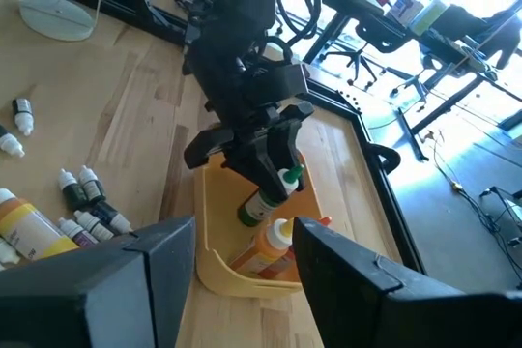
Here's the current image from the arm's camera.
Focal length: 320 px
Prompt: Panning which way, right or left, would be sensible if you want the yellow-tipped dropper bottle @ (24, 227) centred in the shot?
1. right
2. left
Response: 2

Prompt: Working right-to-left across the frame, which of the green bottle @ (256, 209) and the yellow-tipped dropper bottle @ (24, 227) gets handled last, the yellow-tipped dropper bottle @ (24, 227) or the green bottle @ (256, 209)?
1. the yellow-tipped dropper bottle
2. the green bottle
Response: 1

